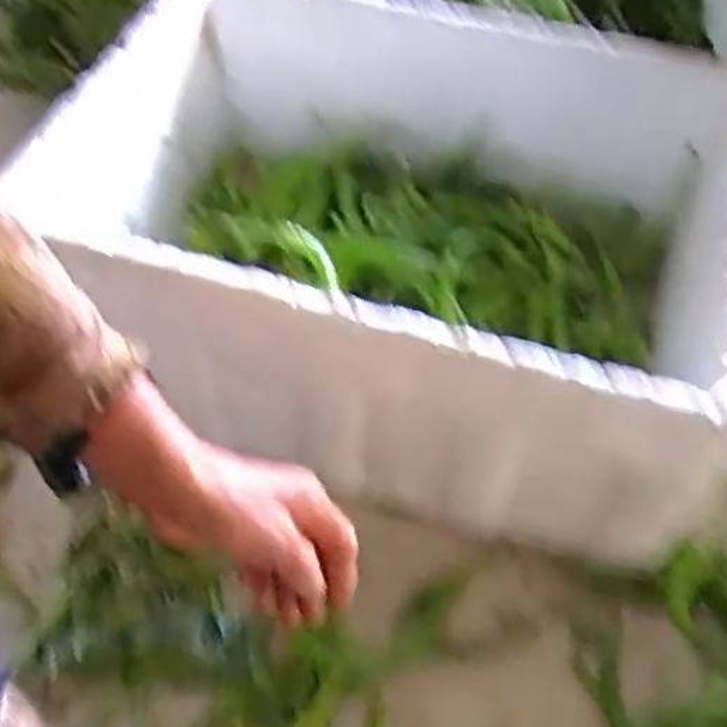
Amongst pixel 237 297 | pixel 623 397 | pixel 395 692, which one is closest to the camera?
pixel 623 397

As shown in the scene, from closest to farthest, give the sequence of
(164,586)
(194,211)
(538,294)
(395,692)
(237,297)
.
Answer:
(237,297) → (395,692) → (164,586) → (538,294) → (194,211)

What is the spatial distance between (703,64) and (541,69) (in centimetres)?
16.4

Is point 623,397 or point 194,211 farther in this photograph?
point 194,211

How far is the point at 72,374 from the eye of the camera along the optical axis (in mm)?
418

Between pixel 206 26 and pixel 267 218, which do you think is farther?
pixel 206 26

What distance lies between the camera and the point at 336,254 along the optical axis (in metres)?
0.77

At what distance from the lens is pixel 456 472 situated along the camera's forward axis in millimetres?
641

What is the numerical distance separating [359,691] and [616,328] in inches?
16.42

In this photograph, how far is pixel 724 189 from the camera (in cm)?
58.7

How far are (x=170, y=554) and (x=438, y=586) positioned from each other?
0.785ft

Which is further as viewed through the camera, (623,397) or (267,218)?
(267,218)

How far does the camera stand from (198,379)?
667mm

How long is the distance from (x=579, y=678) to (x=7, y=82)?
110.3 cm

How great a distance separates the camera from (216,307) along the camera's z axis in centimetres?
59.4

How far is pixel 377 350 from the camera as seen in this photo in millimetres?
562

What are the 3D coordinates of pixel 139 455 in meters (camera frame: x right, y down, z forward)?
(-0.119, 0.049, 0.433)

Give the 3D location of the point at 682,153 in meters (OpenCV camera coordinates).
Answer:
(0.328, -0.216, 0.799)

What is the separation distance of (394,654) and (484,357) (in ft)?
0.92

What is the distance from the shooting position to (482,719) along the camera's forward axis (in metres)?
0.63

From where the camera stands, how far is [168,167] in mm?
840

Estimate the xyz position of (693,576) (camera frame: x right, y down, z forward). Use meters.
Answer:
(0.274, 0.177, 0.653)

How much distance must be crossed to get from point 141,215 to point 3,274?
42.5 centimetres
